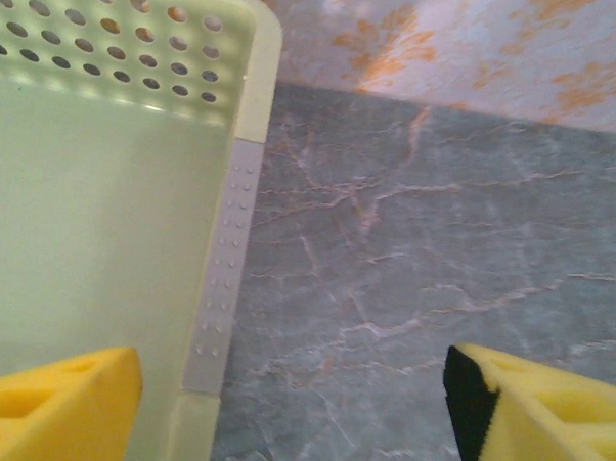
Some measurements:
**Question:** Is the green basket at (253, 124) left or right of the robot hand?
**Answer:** Left

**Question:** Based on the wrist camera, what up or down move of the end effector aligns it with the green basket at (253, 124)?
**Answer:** Up 1.6 inches

